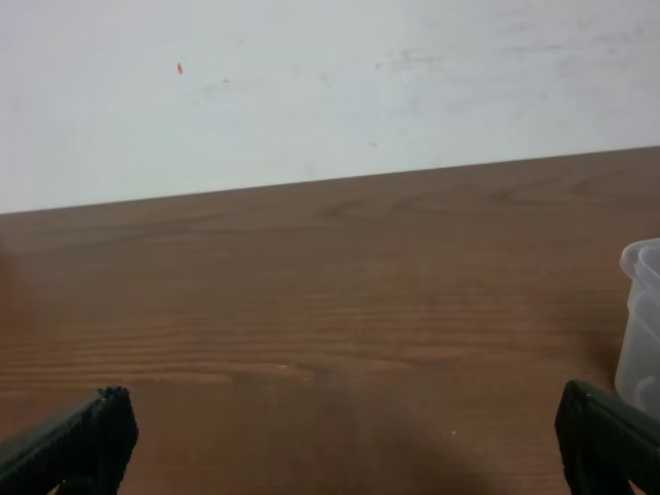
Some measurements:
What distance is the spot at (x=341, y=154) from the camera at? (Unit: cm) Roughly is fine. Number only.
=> 61
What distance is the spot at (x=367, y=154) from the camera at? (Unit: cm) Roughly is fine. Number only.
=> 61
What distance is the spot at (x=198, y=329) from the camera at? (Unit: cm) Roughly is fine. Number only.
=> 39
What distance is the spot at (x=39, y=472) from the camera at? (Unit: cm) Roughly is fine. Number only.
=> 7
